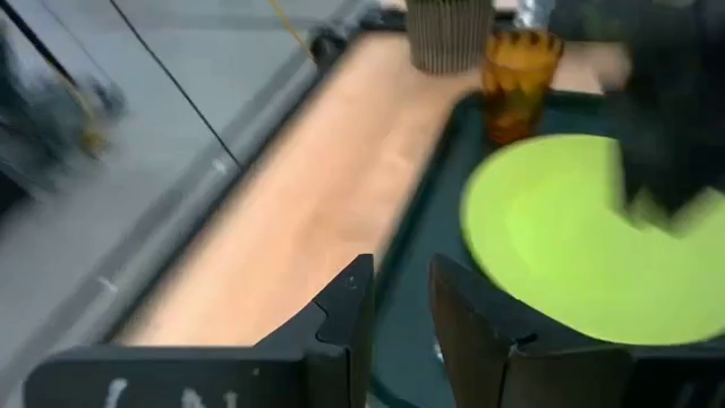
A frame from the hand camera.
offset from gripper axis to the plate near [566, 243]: right by 7.7 inches, down by 4.2 inches
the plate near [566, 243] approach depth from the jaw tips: 9.5 inches
